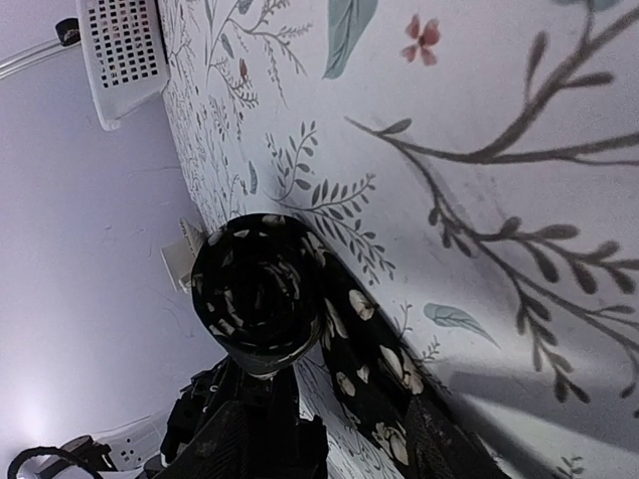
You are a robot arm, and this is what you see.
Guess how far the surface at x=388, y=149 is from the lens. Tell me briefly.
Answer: Somewhere near 0.079 m.
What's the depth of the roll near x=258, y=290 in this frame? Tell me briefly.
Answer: Depth: 0.151 m.
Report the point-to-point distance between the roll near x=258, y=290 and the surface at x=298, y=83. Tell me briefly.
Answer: Looks like 0.090 m.
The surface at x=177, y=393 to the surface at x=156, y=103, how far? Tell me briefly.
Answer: approx 0.712 m
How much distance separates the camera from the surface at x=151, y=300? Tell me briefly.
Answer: 0.729 m, roughly.
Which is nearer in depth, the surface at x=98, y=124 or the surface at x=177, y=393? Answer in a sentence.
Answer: Pretty sure it's the surface at x=98, y=124.
